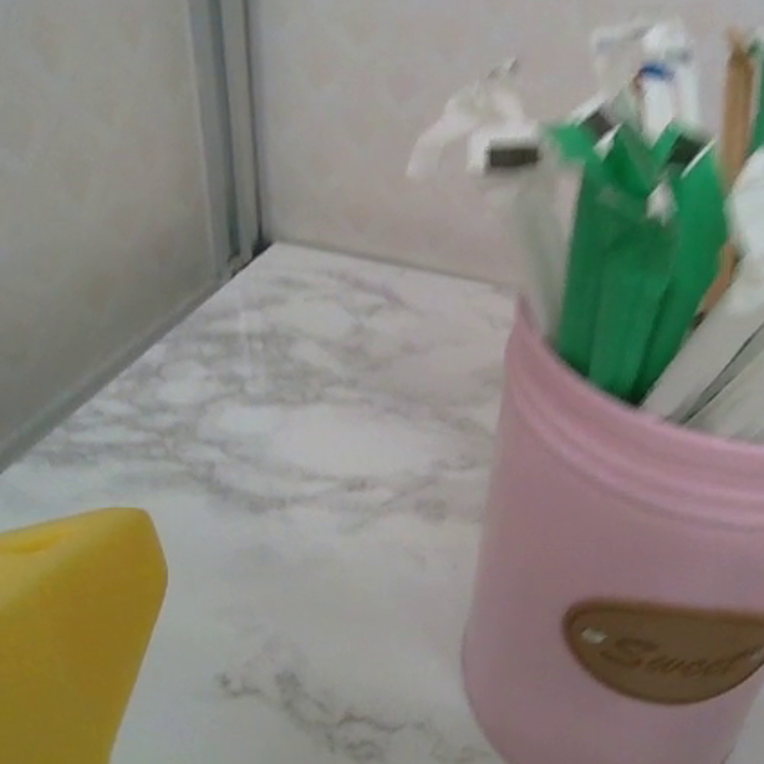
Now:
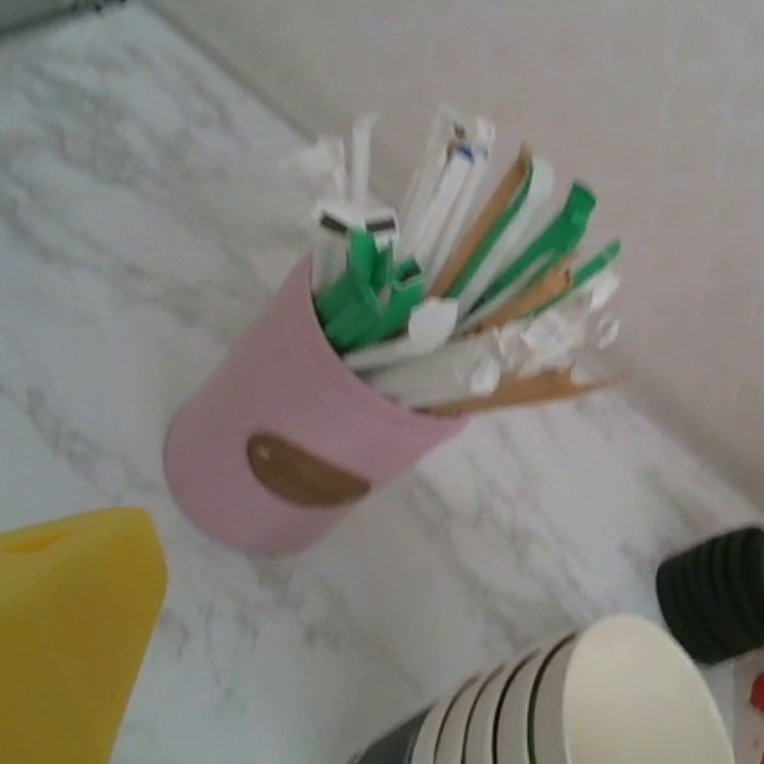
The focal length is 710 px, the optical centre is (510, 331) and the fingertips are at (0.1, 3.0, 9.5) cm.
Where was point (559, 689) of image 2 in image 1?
out of view
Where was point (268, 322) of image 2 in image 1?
[511, 437]
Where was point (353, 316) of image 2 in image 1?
[623, 305]
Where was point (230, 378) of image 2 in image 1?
[499, 547]
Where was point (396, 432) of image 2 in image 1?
out of view
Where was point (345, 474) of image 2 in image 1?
[733, 617]
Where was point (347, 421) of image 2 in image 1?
[696, 519]
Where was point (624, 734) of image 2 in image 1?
out of view
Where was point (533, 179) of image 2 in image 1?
out of view
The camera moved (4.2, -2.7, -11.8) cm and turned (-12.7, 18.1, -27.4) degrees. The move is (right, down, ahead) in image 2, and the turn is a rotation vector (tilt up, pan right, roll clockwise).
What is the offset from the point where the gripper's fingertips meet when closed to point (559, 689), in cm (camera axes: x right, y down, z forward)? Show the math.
In image 1: out of view, so can't triangulate
Depth by eye ≈ 22.6 cm
Right of the camera = (x - centre x) * depth / focal length = (559 - 510) * 22.6 / 710 = 1.6 cm
Down from the camera = (y - centre y) * depth / focal length = (689 - 331) * 22.6 / 710 = 11.4 cm
From the fingertips = (right, down, depth) - fingertips = (1.6, 11.4, 22.6) - (0.1, 3.0, 9.5) = (1.5, 8.4, 13.1) cm
Between the fingers? no
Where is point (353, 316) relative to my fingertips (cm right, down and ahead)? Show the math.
In image 1: (623, 305)
Lens distortion: small
Corrected for the turn = (623, 305) rotated by (12.7, -18.1, 27.4) degrees = (442, 152)
Disparity in y = 152 - 316 = -164 px
Pixels from centre = 152 - 331 = -179 px
Depth = (focal length * move down - pixels from centre * move ahead) / disparity = (710 * (-2.7) - (-179) * (-11.8)) / (-164) = (-1917 - 2112.2) / (-164) = -4029.2 / (-164) = 24.6 cm
Right of the camera = (x - centre x) * depth / focal length = (353 - 510) * 24.6 / 710 = -5.4 cm
Down from the camera = (y - centre y) * depth / focal length = (316 - 331) * 24.6 / 710 = -0.5 cm
From the fingertips = (right, down, depth) - fingertips = (-5.4, -0.5, 24.6) - (0.1, 3.0, 9.5) = (-5.5, -3.5, 15.1) cm
Between the fingers? no
